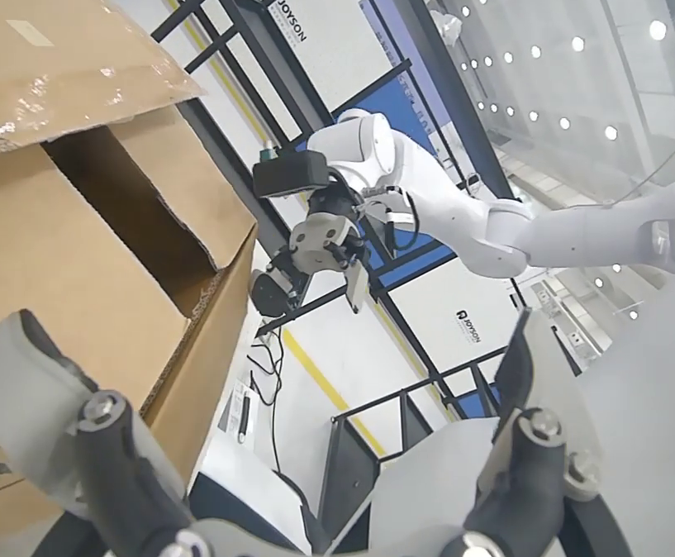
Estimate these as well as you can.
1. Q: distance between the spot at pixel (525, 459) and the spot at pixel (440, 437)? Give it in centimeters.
46.0 centimeters
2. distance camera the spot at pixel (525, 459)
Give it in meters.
0.077 meters
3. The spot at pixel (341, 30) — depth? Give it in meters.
2.659 meters
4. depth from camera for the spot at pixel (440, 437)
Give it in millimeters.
496 millimeters
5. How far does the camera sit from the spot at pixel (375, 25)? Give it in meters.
2.643 meters
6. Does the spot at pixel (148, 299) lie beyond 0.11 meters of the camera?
yep
